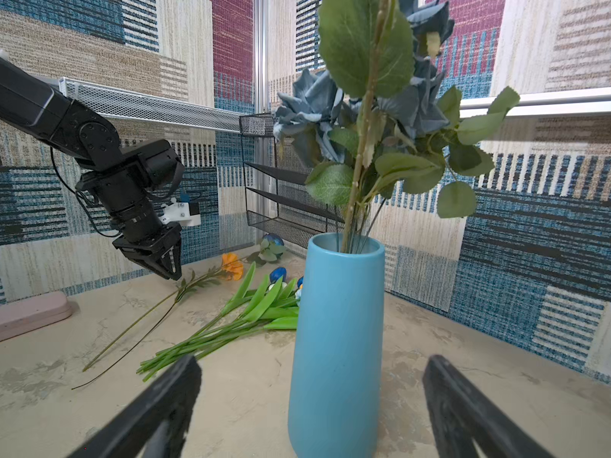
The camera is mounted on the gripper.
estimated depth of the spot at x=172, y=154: 45 cm.
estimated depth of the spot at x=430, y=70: 18 cm.
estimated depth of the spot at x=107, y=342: 43 cm.
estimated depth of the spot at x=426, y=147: 23 cm.
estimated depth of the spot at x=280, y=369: 39 cm.
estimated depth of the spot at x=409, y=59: 16 cm.
